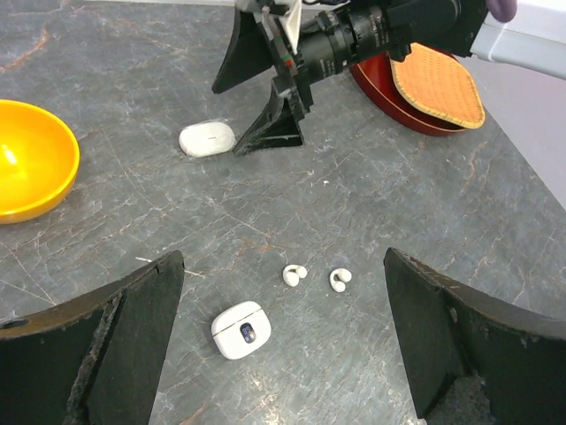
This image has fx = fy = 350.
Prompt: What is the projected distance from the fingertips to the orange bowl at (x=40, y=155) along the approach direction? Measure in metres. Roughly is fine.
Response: 0.17 metres from the fingertips.

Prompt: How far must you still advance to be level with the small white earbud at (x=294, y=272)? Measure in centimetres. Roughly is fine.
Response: 11 centimetres along the approach axis.

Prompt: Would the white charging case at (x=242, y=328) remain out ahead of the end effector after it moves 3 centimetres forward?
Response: Yes.

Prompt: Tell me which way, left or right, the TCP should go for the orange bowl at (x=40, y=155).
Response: Easy: left.

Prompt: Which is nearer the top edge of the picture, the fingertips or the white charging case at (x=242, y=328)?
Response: The fingertips are nearer the top of the picture than the white charging case at (x=242, y=328).

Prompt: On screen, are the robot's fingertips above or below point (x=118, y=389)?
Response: The robot's fingertips appear above point (x=118, y=389) in the frame.

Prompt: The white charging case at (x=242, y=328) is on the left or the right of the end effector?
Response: Left!

